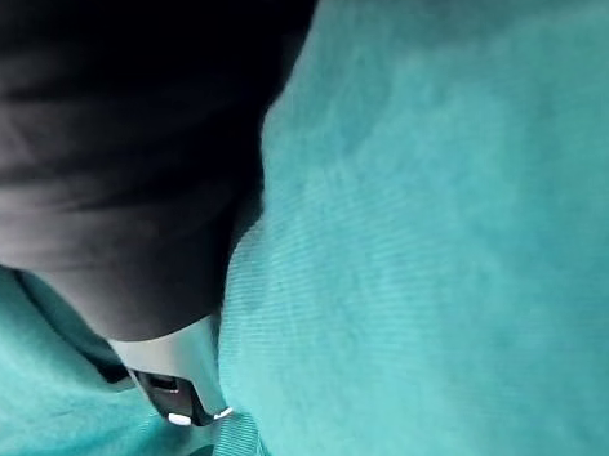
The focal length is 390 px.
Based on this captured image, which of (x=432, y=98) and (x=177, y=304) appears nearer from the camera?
(x=432, y=98)

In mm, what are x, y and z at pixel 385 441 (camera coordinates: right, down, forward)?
(12, 33, 59)

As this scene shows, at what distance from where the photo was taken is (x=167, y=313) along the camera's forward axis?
69 millimetres

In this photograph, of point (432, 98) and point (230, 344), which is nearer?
point (432, 98)

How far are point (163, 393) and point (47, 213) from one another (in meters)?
0.046

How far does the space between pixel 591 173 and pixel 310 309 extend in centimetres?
3.9

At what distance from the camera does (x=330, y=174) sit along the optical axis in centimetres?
5.7

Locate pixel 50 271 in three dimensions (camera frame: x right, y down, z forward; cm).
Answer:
(-4.3, 0.7, 6.3)

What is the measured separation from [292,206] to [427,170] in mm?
21

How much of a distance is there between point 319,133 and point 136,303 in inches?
1.70

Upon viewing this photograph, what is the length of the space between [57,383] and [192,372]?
34 mm

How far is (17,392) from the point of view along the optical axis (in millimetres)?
84

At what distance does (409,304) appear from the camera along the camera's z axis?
52 millimetres

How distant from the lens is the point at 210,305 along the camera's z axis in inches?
2.84

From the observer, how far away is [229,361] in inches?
2.92

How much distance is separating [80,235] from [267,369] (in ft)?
0.128

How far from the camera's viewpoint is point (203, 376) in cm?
7.8

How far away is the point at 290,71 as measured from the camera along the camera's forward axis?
6.3 cm

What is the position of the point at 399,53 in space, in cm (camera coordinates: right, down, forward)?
(1.1, -2.1, 5.0)

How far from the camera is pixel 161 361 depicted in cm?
7.3
